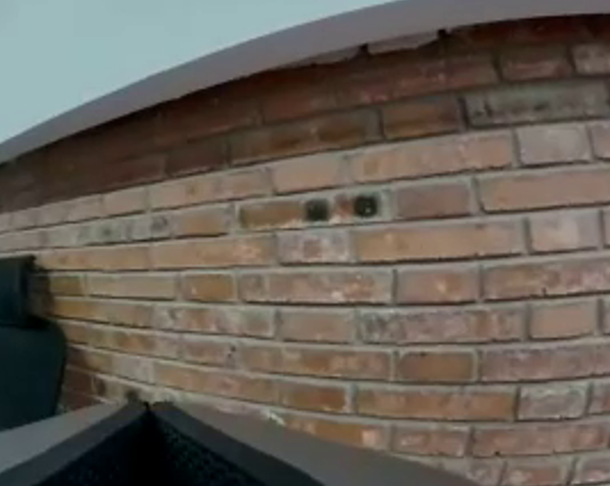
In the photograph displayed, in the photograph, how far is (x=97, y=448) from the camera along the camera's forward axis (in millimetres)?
67

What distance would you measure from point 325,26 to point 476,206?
0.311m

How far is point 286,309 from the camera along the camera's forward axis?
559mm

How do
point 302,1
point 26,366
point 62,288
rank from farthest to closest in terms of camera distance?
point 62,288, point 26,366, point 302,1

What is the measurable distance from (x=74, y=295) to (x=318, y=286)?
0.539 metres

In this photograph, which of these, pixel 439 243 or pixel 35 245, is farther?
pixel 35 245

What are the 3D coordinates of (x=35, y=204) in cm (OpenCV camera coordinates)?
(-65.2, -10.0, 66.9)

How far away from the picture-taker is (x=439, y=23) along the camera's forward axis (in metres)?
0.439

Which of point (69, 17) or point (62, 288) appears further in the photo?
point (62, 288)

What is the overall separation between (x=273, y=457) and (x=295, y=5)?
474 millimetres

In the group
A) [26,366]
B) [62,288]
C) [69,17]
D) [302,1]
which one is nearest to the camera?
[302,1]

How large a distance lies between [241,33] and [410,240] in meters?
0.365

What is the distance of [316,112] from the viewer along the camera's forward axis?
1.773 feet

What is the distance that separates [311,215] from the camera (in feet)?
1.801

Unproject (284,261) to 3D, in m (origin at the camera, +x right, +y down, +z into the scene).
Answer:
(-0.031, 0.029, 0.559)

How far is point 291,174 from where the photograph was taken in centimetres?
55.2

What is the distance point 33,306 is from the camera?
67.9cm

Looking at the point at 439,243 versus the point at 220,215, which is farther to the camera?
the point at 220,215

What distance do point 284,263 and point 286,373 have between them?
0.586ft

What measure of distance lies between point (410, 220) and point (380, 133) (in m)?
0.131

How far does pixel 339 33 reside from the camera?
1.423 feet

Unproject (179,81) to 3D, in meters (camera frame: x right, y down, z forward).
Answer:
(-0.178, -0.255, 0.480)

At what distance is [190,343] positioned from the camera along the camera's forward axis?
0.592 m
